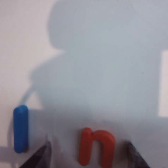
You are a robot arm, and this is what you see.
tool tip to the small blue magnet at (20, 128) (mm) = 45
